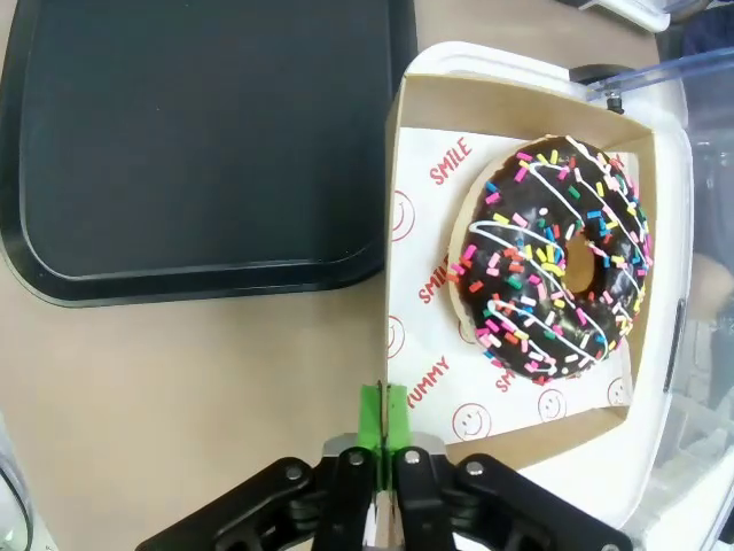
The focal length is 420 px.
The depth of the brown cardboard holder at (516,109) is 122 millimetres.
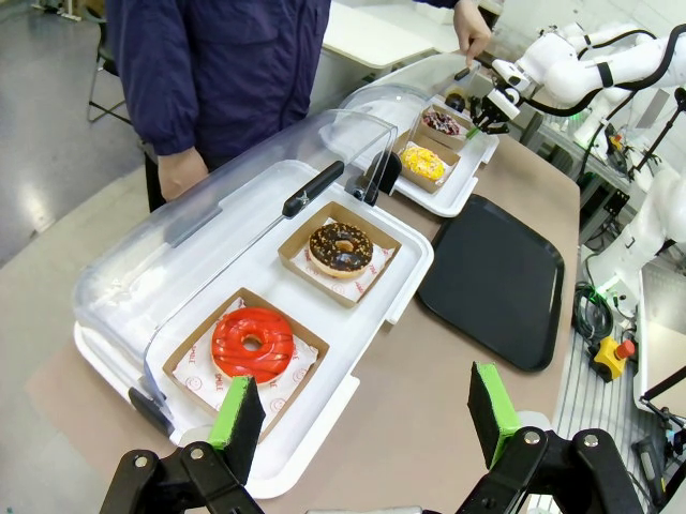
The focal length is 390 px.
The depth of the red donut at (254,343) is 433 millimetres.
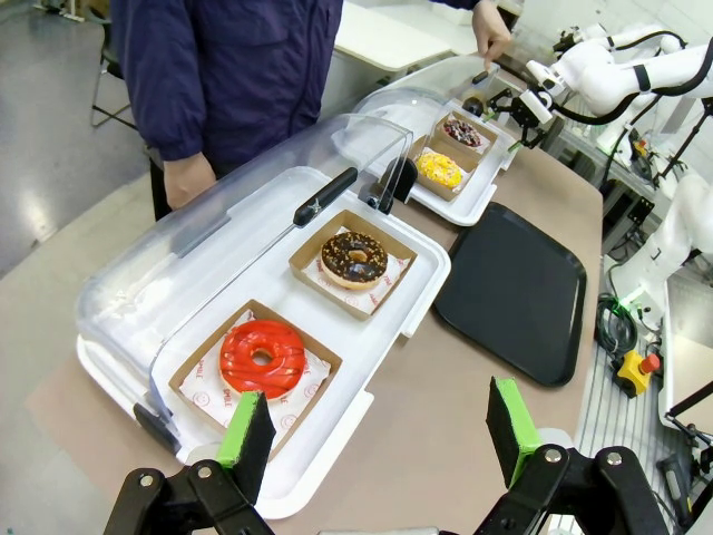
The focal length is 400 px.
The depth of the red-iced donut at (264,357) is 433 millimetres.
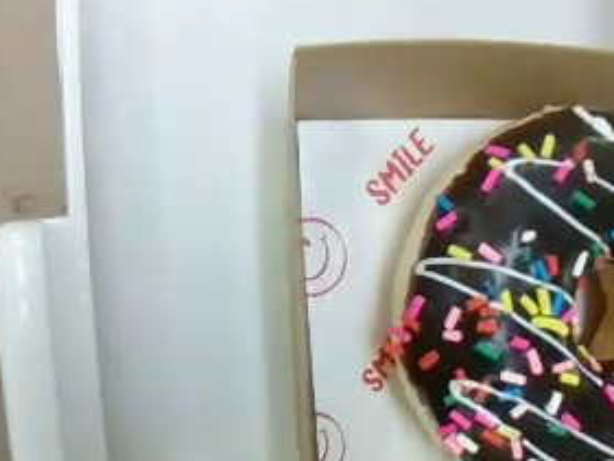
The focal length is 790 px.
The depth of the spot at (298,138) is 170 millimetres.
